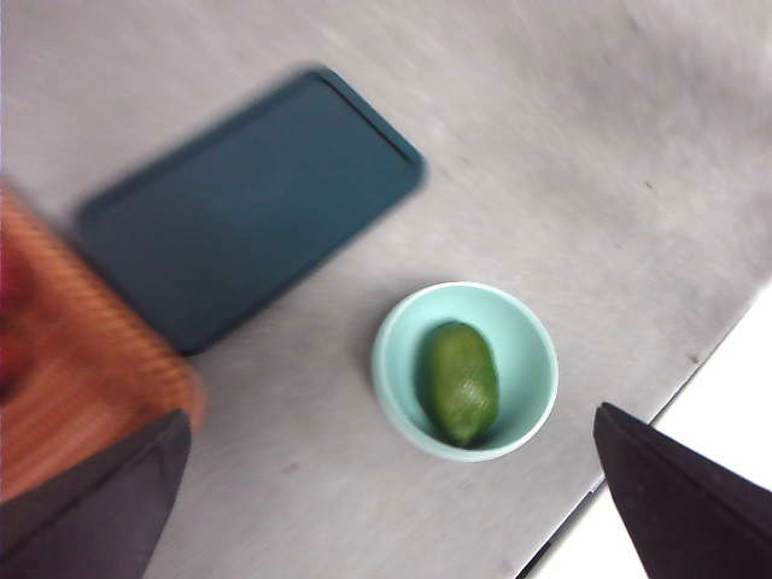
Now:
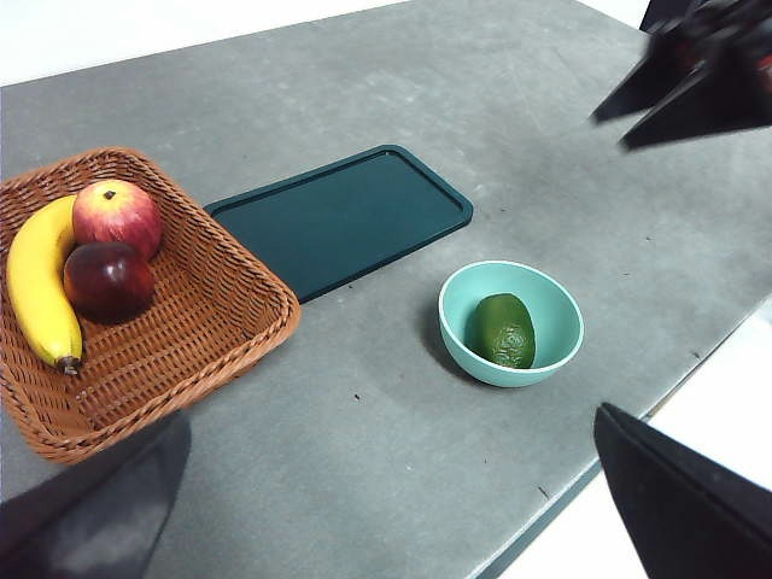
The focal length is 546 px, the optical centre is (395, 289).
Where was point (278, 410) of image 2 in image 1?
[194, 505]
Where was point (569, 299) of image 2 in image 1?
[542, 336]
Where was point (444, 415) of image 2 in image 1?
[393, 483]
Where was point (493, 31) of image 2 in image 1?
out of view
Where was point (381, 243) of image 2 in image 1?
[310, 236]
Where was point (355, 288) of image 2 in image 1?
[283, 309]
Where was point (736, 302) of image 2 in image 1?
[749, 274]
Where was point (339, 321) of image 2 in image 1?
[262, 364]
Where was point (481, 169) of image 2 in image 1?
[439, 93]
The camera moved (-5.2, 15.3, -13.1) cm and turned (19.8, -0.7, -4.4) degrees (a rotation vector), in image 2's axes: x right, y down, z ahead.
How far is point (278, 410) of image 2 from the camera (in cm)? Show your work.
In image 1: (194, 505)
Lens distortion: small
Corrected for the turn = (194, 505) rotated by (-19.8, 0.7, 4.4) degrees = (128, 746)
Parallax in y = 746 - 410 = 336 px
Pixels from centre = 746 - 289 = 457 px
Depth = (focal length * move down - pixels from centre * move ahead) / parallax = (546 * 15.3 - 457 * (-13.1)) / 336 = (8353.8 - (-5986.7)) / 336 = 14340.5 / 336 = 42.7 cm
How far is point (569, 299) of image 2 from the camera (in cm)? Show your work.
In image 1: (542, 336)
Lens distortion: small
Corrected for the turn = (542, 336) rotated by (-19.8, 0.7, 4.4) degrees = (552, 554)
Parallax in y = 554 - 299 = 255 px
Pixels from centre = 554 - 289 = 265 px
Depth = (focal length * move down - pixels from centre * move ahead) / parallax = (546 * 15.3 - 265 * (-13.1)) / 255 = (8353.8 - (-3471.5)) / 255 = 11825.3 / 255 = 46.4 cm
